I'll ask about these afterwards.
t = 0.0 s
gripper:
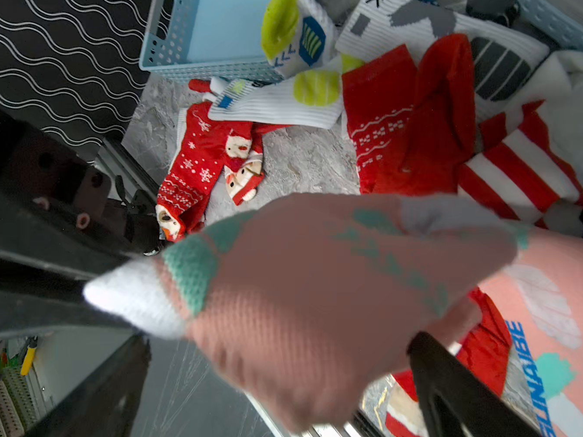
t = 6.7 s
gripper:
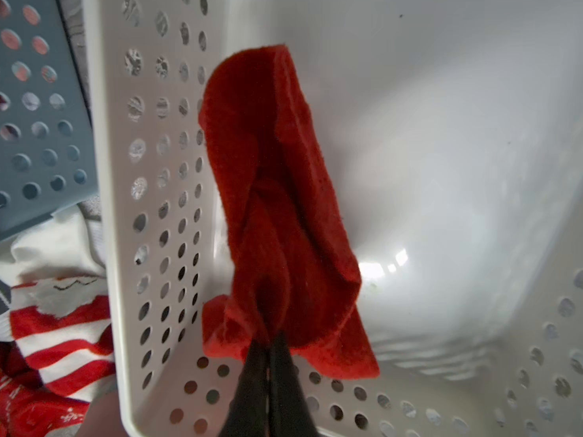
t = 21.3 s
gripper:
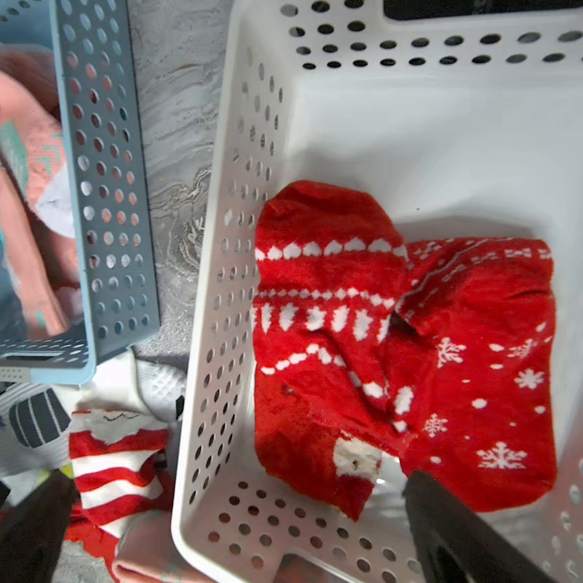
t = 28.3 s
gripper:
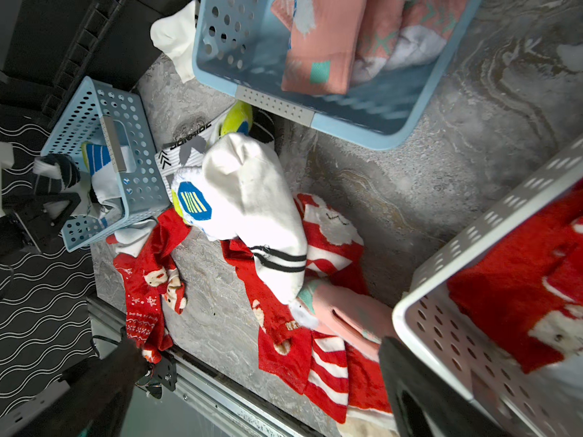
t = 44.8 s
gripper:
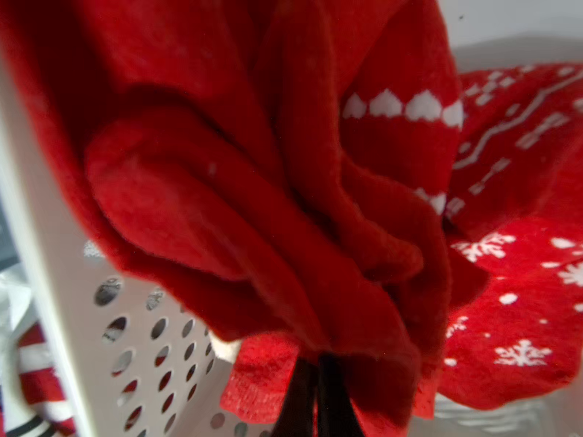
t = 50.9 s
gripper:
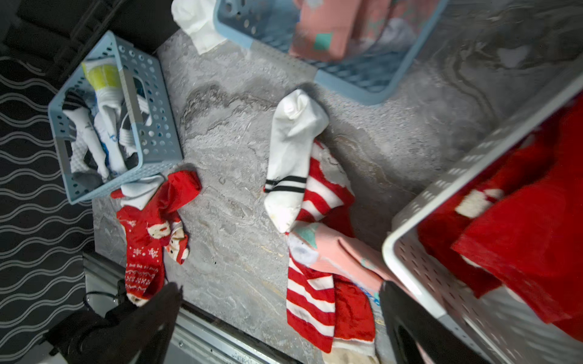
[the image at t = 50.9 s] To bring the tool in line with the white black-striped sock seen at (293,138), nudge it right.
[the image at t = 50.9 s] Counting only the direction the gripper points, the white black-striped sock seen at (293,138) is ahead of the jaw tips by 179 mm.
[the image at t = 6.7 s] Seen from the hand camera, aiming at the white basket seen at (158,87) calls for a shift up.
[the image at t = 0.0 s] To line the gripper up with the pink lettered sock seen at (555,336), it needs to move 194 mm to the right.
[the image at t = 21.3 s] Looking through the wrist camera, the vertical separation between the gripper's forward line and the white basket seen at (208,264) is 24 mm up.
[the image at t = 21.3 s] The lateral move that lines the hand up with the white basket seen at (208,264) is 20 mm to the left.
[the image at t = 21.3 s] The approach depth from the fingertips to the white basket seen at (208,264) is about 103 mm.
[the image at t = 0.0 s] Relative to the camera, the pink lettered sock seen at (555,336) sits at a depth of 208 mm.
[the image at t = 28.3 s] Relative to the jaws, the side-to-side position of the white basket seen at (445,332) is 141 mm to the right.
